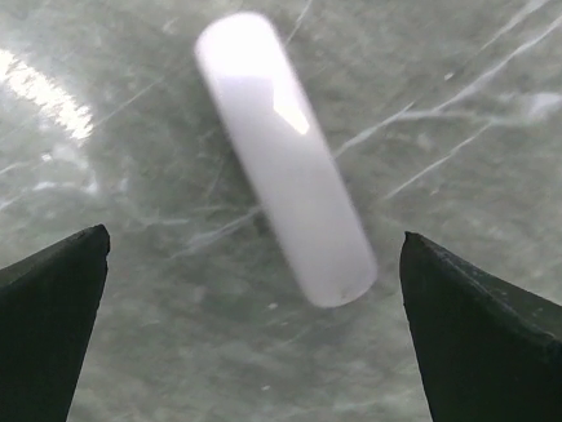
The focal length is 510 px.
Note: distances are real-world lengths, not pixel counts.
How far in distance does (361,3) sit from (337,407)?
19.1 centimetres

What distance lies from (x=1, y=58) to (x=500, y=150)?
20.7 centimetres

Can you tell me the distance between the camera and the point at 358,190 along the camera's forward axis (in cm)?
22.0

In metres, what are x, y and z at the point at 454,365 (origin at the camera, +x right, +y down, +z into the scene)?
(0.035, 0.032, 0.106)

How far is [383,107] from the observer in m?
0.209

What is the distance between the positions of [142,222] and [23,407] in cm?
11.2

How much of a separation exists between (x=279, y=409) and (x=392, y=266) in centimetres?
9.0

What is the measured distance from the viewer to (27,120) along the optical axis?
187mm

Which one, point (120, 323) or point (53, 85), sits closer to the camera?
point (53, 85)

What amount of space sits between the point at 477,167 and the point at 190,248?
0.432ft

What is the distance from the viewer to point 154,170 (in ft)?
0.663

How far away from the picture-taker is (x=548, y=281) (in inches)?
10.04

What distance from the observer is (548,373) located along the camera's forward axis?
71mm

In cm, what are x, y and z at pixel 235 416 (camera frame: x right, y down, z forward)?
(-2.2, 9.9, 25.0)

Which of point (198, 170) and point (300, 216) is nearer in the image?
point (300, 216)

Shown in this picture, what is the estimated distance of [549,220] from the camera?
24.3 centimetres

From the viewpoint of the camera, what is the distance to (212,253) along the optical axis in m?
0.219

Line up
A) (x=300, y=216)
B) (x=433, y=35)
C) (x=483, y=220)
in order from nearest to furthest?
(x=300, y=216) → (x=433, y=35) → (x=483, y=220)

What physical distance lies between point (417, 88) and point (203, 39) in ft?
0.319

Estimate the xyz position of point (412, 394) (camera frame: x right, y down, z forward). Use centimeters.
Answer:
(6.7, 9.3, 26.4)

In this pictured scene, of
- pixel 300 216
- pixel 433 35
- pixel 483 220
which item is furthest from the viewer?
pixel 483 220

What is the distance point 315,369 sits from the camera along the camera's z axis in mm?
249
